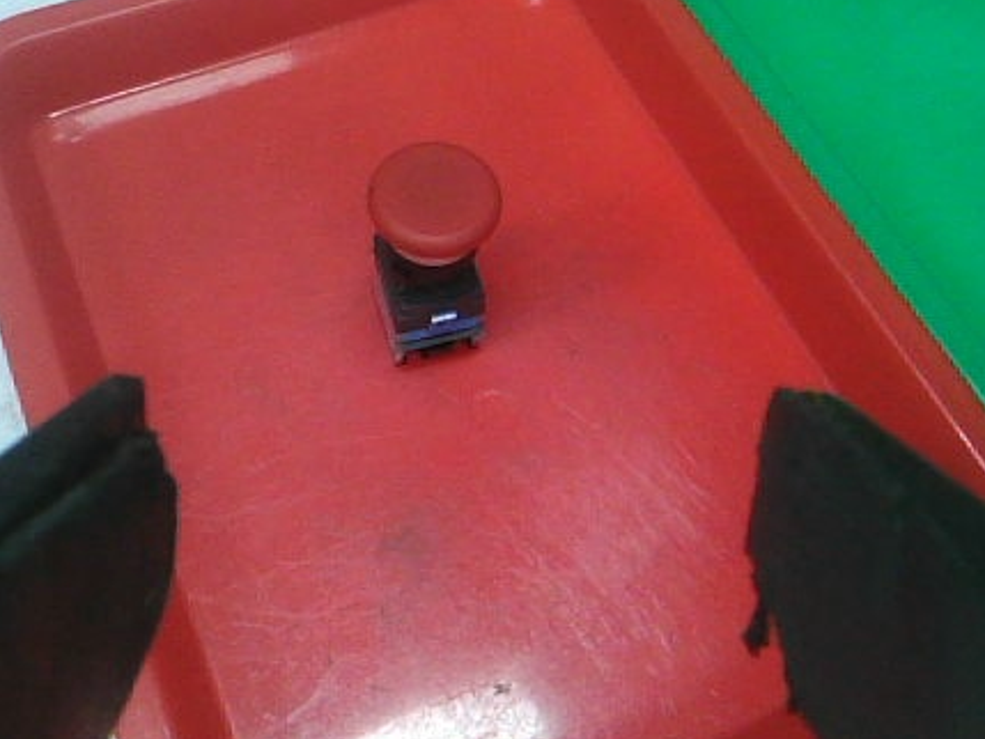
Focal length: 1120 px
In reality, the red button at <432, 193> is 4 centimetres wide.
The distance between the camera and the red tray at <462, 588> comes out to 33 centimetres.
